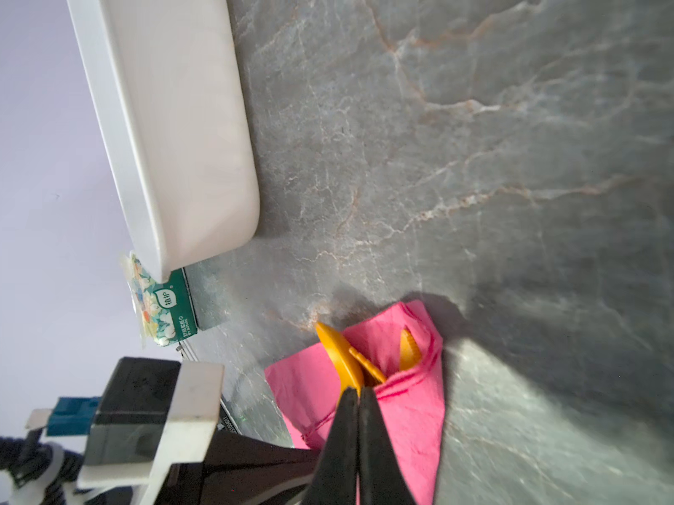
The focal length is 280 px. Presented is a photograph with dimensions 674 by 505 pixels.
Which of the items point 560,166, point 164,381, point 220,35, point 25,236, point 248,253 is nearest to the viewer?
point 560,166

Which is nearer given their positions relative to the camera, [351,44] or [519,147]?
[519,147]

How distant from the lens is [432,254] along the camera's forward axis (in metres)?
0.10

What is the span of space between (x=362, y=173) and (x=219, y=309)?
11.61 inches

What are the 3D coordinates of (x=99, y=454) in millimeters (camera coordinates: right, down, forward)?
(-94, 75, 123)

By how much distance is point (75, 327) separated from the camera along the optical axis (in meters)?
0.56

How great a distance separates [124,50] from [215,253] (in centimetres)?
10.6

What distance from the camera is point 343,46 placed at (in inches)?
4.42

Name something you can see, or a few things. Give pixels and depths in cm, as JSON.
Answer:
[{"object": "spoon", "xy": [338, 354], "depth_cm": 14.0}, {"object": "utensils", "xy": [407, 347], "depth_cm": 11.7}, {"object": "table", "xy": [517, 175], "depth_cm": 7.5}]

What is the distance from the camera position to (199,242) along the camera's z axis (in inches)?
6.80

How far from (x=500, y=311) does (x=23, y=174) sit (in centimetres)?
66.6

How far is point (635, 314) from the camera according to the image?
0.206 ft

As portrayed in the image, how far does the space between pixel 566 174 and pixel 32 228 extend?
68.6 cm

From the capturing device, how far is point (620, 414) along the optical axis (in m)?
0.07

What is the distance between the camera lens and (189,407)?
5.17 inches

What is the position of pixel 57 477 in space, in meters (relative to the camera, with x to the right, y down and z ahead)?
(-0.112, 0.084, 0.125)

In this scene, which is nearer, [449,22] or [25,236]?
[449,22]

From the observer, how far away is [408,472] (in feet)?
0.43
